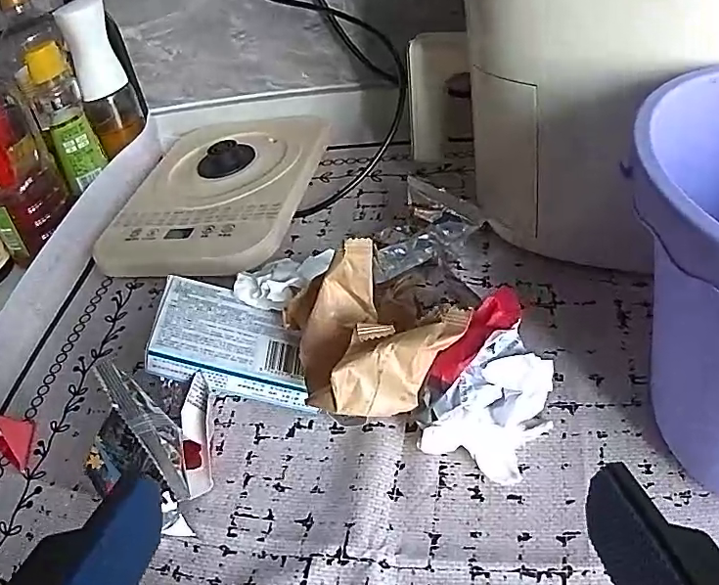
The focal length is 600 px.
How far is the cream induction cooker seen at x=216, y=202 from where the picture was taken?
49.2 centimeters.

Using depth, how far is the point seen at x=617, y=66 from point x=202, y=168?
38.0 centimeters.

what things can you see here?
there's a cream cooker, bottles, a purple bucket, a big cream appliance, a printed box, and crumpled wrappers and tissues on a patterned cloth.

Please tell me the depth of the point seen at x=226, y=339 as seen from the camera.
33.6 centimeters.

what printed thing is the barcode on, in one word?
box

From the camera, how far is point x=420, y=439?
29.8 centimeters.

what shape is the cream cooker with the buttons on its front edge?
a flat rounded rectangle

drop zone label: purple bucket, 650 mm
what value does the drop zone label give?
650 mm

